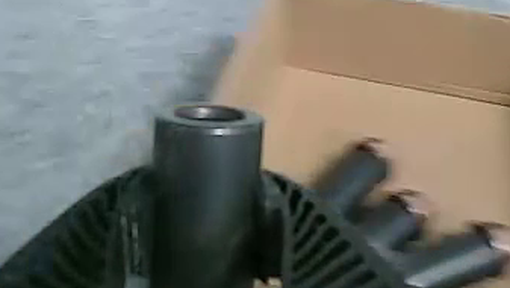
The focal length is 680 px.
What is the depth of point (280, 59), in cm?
33.0
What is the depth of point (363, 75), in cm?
32.9
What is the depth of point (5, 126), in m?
0.30
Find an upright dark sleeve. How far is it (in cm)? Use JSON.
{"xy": [206, 222], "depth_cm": 11.5}
